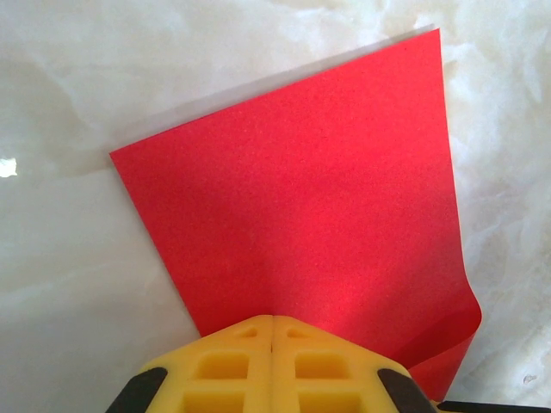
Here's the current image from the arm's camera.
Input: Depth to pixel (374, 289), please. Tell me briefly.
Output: About 10.9 cm from the camera.
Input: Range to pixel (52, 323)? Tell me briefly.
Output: It's roughly 7.1 cm from the lens.
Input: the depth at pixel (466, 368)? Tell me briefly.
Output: Roughly 14.6 cm from the viewpoint.
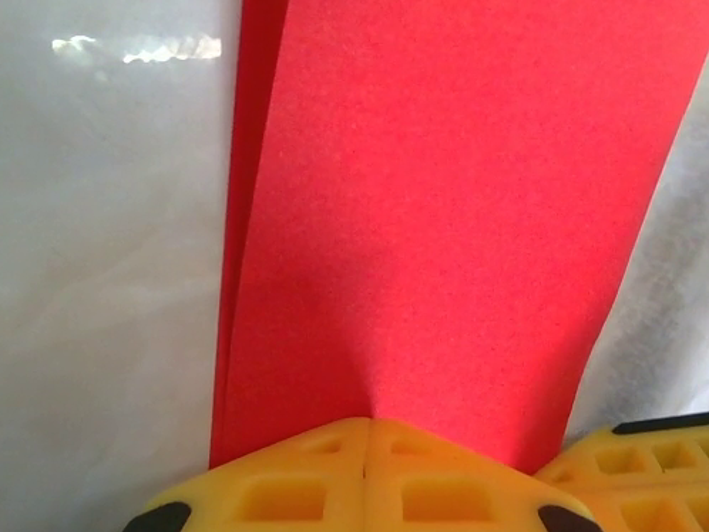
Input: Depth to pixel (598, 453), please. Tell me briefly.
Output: About 12.3 cm from the camera.
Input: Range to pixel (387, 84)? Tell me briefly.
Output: It's roughly 6.3 cm from the lens.
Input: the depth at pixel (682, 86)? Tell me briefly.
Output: Roughly 9.9 cm from the viewpoint.
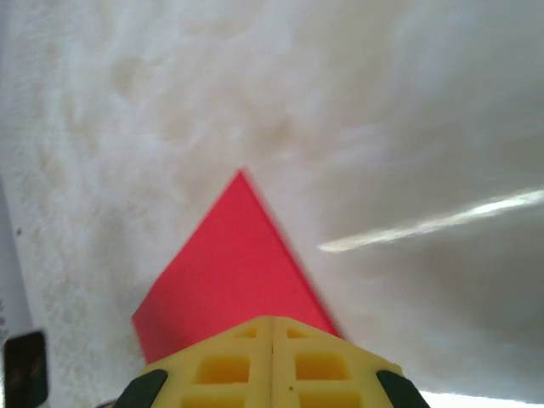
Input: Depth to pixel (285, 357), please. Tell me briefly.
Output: About 6.8 cm from the camera.
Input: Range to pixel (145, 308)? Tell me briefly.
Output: It's roughly 24.0 cm from the lens.
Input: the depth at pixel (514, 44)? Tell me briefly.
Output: Roughly 7.8 cm from the viewpoint.
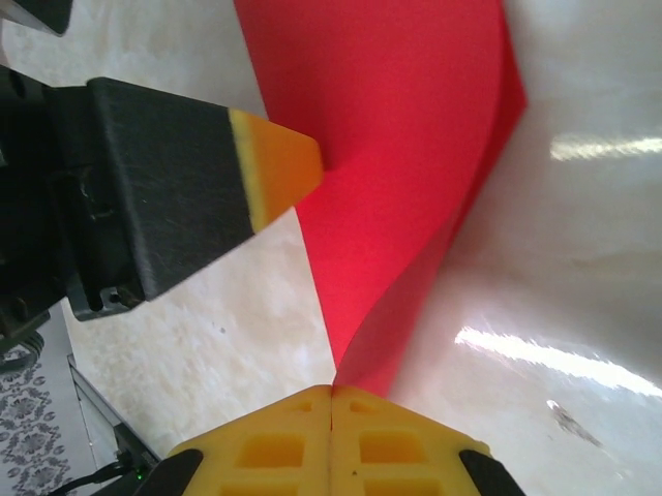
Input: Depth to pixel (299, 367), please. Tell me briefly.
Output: About 18.4 cm from the camera.
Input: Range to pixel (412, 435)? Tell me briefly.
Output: It's roughly 6.9 cm from the lens.
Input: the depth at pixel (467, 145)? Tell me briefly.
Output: Roughly 10.8 cm from the viewpoint.
